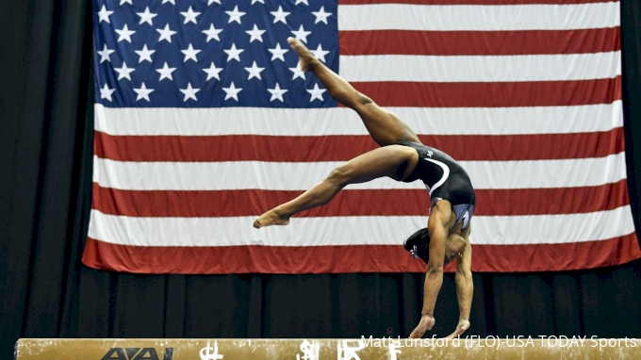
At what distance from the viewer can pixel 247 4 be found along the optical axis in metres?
17.2

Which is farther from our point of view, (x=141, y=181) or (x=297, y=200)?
(x=141, y=181)

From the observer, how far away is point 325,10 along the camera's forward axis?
56.0 feet

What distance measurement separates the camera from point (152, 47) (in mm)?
16937

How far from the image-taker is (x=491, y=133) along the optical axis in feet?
54.6

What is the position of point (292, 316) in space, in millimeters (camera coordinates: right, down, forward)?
(-309, 1513, 16484)

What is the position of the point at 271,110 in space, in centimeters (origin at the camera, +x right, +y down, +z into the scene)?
(-55, -78, 1667)

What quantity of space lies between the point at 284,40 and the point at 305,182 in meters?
1.73

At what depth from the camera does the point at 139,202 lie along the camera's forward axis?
16.3 m

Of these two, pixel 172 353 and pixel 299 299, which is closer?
pixel 172 353

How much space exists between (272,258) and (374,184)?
1405mm

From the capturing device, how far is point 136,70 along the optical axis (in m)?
16.8

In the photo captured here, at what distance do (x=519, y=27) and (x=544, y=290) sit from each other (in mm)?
3040

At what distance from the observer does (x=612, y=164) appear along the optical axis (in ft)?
54.1

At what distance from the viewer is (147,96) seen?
54.7 ft

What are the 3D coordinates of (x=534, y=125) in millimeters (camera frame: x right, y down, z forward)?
(2416, -611, 16719)

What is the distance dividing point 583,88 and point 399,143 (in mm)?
6181

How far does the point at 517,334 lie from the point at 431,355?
7.69 metres

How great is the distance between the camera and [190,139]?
16531mm

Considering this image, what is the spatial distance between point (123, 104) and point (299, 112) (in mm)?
1964

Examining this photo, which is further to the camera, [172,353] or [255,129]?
[255,129]
